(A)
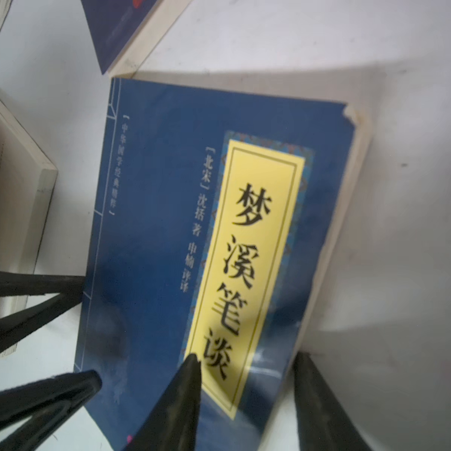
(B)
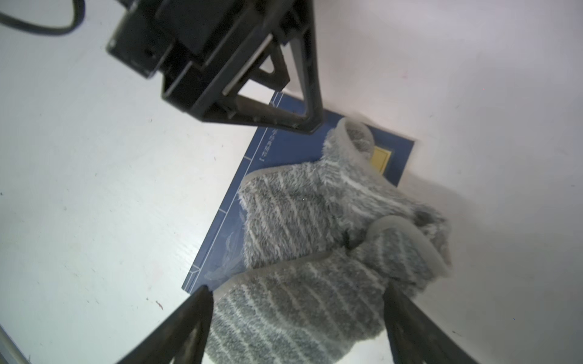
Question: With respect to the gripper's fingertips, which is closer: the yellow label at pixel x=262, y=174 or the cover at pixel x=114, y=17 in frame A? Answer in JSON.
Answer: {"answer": "yellow label"}

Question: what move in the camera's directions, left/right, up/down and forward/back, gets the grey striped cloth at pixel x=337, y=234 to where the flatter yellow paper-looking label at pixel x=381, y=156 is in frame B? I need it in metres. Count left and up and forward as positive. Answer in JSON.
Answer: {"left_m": -0.04, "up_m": 0.06, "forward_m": 0.02}

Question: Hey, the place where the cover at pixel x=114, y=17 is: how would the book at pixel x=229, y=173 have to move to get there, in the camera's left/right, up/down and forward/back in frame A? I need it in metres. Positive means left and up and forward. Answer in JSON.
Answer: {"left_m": 0.06, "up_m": 0.08, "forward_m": 0.03}

